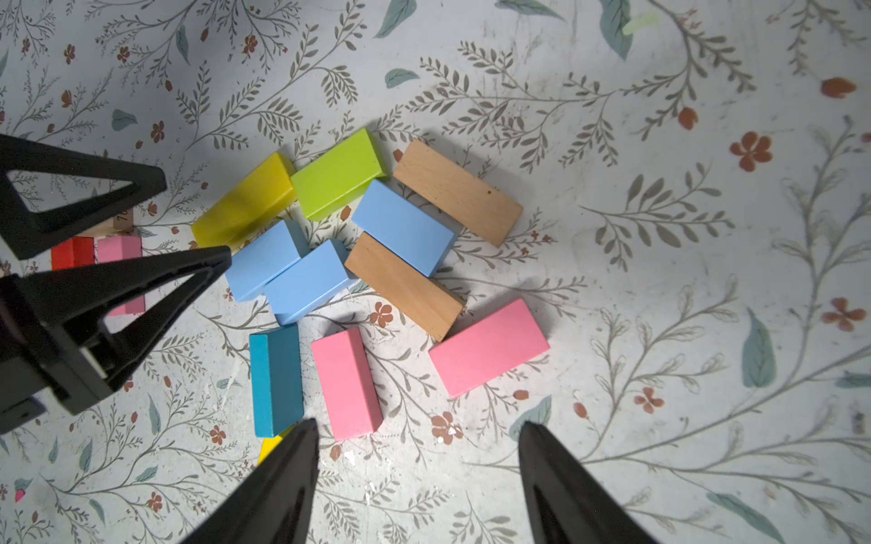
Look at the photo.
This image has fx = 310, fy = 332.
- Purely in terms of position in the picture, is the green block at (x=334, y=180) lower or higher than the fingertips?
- Higher
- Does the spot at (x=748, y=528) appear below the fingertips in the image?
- Yes
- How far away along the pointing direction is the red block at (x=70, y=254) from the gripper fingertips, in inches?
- About 6.9 inches
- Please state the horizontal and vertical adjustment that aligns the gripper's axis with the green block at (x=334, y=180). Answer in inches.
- Left 2.3 inches / up 1.8 inches
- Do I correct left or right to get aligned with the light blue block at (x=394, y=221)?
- Left
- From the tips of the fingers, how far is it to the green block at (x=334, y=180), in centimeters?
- About 15.5 centimeters
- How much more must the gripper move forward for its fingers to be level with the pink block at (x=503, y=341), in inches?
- About 2.7 inches
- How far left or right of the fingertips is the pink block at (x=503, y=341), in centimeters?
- Right 4.3 centimeters
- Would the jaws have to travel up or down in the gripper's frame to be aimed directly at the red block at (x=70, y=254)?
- Down
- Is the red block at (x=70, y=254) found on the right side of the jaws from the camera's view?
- No
